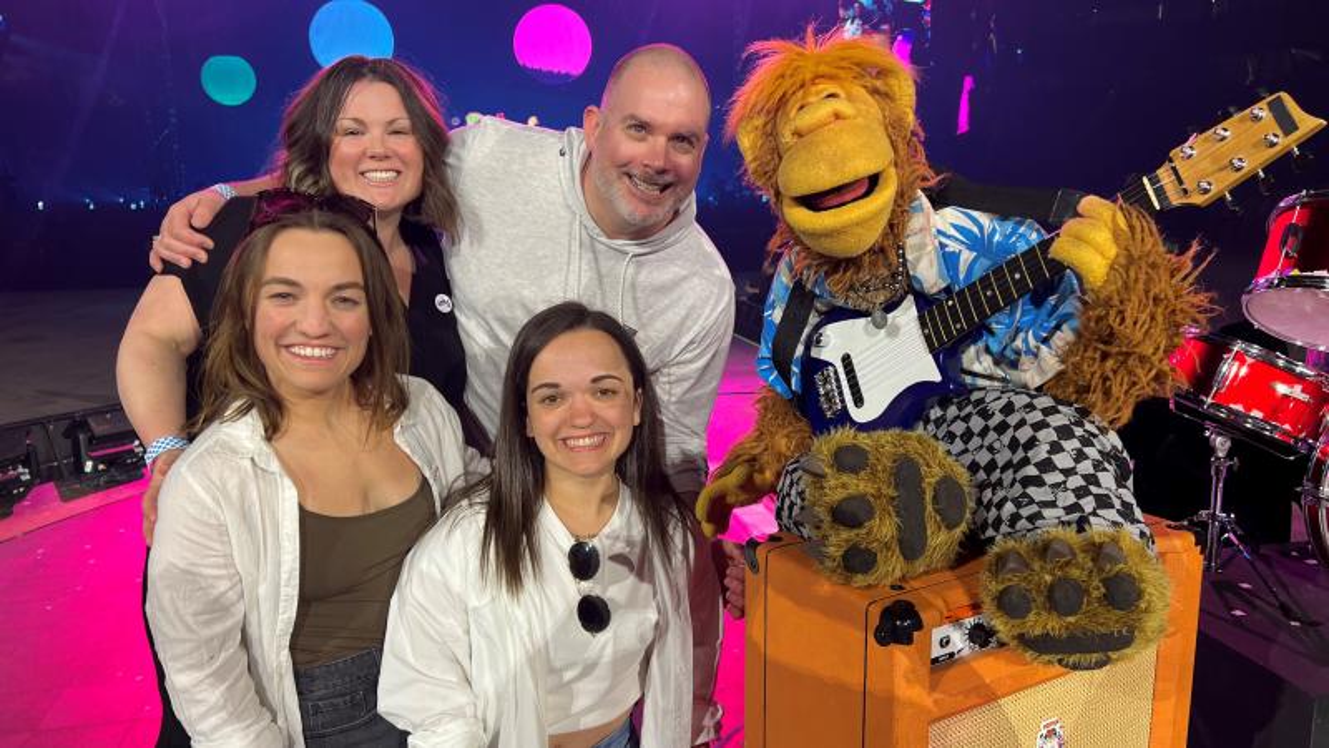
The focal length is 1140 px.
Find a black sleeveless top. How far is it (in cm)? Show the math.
Location: (421, 311)
Edge pixels: (168, 265), (460, 341)
Size in the image = √((460 − 168)² + (341 − 265)²) = 302 px
Physical size ≈ 42.7 cm
Depth = focal length × physical size ÷ size in the image = 1140 × 42.7 ÷ 302 = 161.2 cm
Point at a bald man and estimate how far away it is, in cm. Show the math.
Location: (582, 240)
Edge pixels: (183, 200), (726, 270)
Size in the image = √((726 − 183)² + (270 − 200)²) = 547 px
Physical size ≈ 78.1 cm
Depth = focal length × physical size ÷ size in the image = 1140 × 78.1 ÷ 547 = 162.8 cm
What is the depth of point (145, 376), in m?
1.381
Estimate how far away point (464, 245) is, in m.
1.635
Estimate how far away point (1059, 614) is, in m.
0.939
